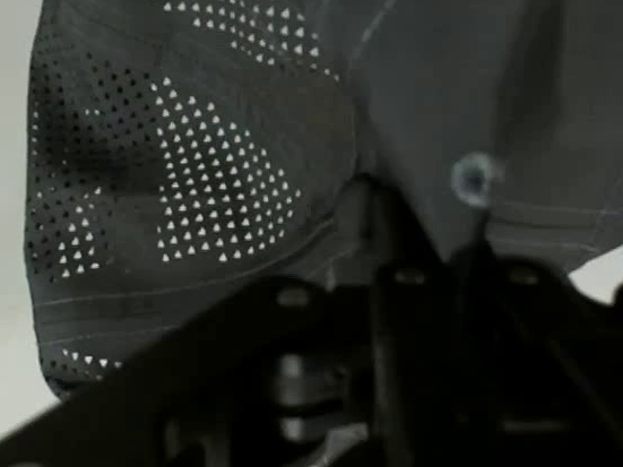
Give me the range from the camera to the spot at pixel 234,360.
a. 0.174m
b. 0.107m
Answer:
b.
Is it the spot at pixel 581,371 or the spot at pixel 123,140 that's closer to the camera?
a. the spot at pixel 123,140
b. the spot at pixel 581,371
Answer:
b.
Farther one, the spot at pixel 431,153 or the spot at pixel 275,371?
a. the spot at pixel 431,153
b. the spot at pixel 275,371
Answer:
a.
Estimate how far from the lens the spot at pixel 396,433 is.
a. 0.142m
b. 0.225m
c. 0.056m
d. 0.089m
Answer:
d.
At what distance from the camera does the spot at pixel 615,261 appear?
a. 0.786m
b. 0.391m
Answer:
a.
how far is the spot at pixel 396,433 from the spot at pixel 615,261 in real life
a. 3.069m
b. 0.748m
c. 1.515m
Answer:
b.
